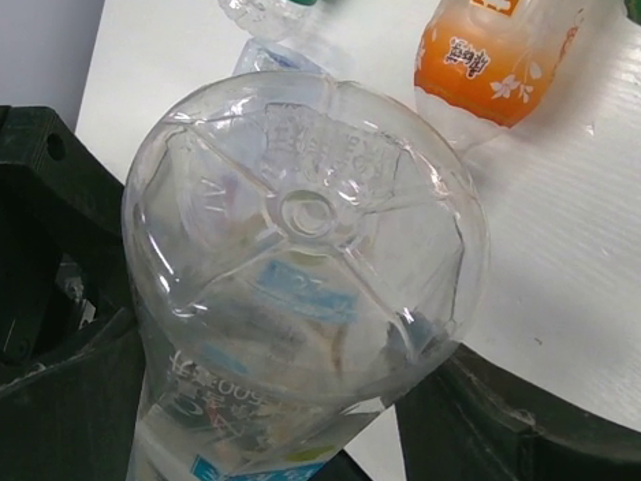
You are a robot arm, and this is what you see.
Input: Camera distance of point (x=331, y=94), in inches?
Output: Close to 4.7 inches.
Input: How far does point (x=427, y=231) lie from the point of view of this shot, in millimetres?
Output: The depth is 112 millimetres.
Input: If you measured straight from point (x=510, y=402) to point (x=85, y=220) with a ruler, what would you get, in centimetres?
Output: I'd say 12.5 centimetres.
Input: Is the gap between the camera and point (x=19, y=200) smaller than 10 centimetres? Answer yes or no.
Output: No.
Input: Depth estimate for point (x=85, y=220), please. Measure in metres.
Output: Estimated at 0.164 metres.
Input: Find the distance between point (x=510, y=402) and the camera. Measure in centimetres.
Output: Maybe 8.8 centimetres.
